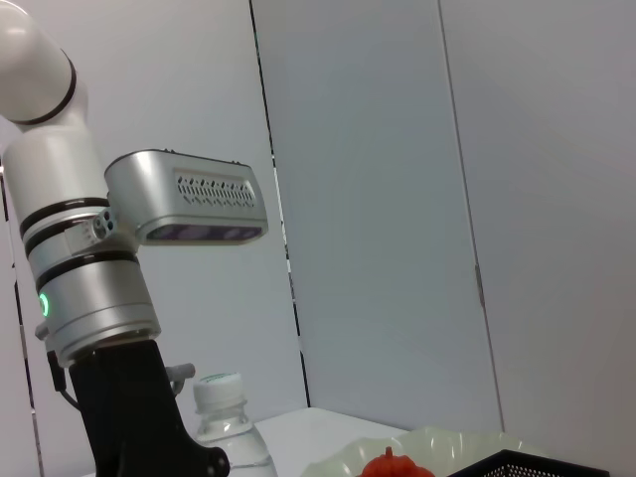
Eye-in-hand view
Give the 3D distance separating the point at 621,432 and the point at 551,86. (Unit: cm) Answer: 32.3 cm
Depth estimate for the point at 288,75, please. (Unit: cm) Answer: 94.2 cm
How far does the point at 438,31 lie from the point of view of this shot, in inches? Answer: 26.7 in
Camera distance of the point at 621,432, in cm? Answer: 54.8 cm
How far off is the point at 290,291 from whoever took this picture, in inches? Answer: 39.5 in
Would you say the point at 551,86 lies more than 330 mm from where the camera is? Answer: yes
